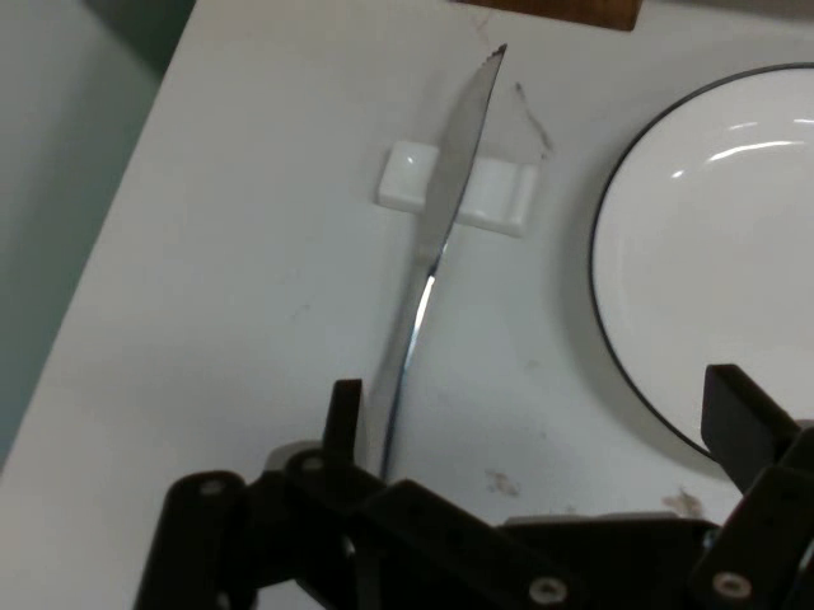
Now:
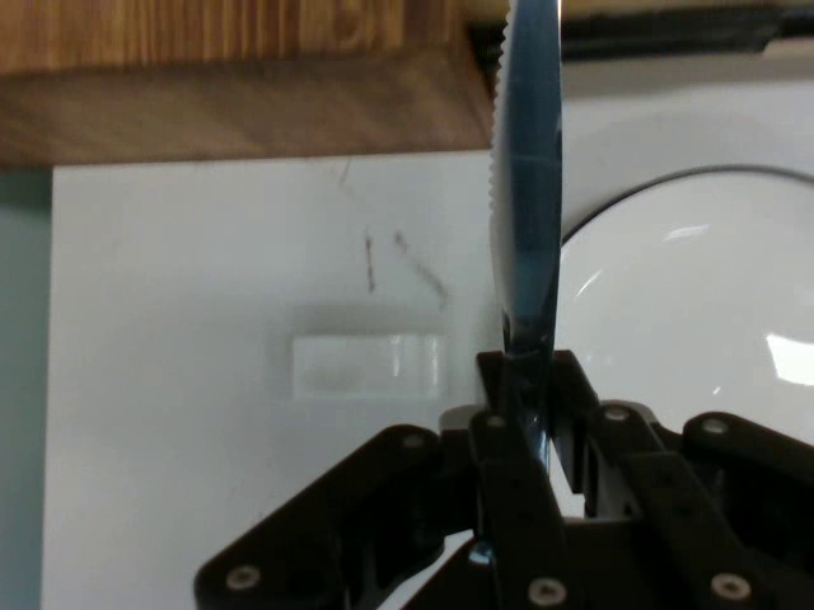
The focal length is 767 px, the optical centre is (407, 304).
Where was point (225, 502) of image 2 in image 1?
[276, 284]
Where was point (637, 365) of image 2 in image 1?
[721, 244]
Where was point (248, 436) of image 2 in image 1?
[319, 230]
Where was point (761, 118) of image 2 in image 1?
out of view
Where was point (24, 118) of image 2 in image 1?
out of view
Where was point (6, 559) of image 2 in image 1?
[9, 354]
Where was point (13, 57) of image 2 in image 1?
out of view
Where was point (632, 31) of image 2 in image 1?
out of view
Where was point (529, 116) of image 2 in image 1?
out of view
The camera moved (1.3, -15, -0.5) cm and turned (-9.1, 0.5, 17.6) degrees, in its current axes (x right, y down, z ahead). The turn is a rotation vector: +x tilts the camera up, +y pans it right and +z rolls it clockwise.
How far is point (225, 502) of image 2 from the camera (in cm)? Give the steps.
Same point in image 1: (276, 284)
Lens distortion: small
Without the rotation = (276, 284) rotated by (9.1, -0.5, -17.6) degrees = (249, 205)
Parallax in y = 205 − 502 = -297 px
Pixels from centre = 205 − 304 = -99 px
Depth = (focal length × move down − pixels from centre × move ahead) / parallax = (767 × (-15) − (-99) × (-0.5)) / (-297) = (-11505 − 49.5) / (-297) = -11554.5 / (-297) = 38.9 cm
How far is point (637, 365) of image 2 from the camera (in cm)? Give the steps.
Same point in image 1: (721, 244)
Lens distortion: small
Without the rotation = (721, 244) rotated by (9.1, -0.5, -17.6) degrees = (671, 26)
Parallax in y = 26 − 365 = -339 px
Pixels from centre = 26 − 304 = -278 px
Depth = (focal length × move down − pixels from centre × move ahead) / parallax = (767 × (-15) − (-278) × (-0.5)) / (-339) = (-11505 − 139) / (-339) = -11644 / (-339) = 34.3 cm
